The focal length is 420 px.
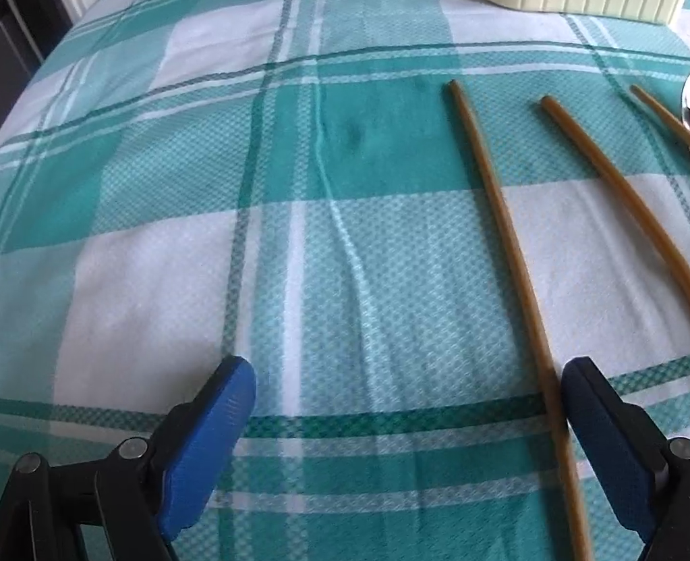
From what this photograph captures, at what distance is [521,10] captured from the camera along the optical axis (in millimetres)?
199

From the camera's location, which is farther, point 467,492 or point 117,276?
point 117,276

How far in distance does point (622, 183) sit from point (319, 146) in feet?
0.397

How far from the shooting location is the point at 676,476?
55mm

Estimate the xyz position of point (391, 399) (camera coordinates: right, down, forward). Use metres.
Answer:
(0.013, 0.034, 0.115)

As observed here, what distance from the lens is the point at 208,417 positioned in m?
0.092

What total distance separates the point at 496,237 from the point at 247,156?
105 millimetres

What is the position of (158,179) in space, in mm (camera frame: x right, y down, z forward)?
(-84, -43, 170)

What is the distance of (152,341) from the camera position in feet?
0.443

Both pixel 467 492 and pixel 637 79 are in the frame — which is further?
pixel 637 79

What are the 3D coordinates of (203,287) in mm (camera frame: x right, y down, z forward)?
(-50, 3, 141)

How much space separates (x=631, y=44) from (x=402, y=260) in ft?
0.672

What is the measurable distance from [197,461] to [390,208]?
0.336 feet

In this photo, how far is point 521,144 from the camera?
0.149 m

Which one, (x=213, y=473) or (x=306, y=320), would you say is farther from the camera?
(x=306, y=320)

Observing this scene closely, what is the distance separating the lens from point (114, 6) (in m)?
0.307

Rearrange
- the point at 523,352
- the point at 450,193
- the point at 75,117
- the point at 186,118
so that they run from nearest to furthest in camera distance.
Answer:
the point at 523,352 → the point at 450,193 → the point at 186,118 → the point at 75,117

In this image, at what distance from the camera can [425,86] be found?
0.565 feet

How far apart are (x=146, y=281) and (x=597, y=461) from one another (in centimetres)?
15.6

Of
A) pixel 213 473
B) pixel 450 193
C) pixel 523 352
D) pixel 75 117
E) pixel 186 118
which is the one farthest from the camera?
pixel 75 117

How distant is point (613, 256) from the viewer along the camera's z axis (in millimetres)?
122

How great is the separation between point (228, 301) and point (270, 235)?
28 mm

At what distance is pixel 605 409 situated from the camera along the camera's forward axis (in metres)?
0.079
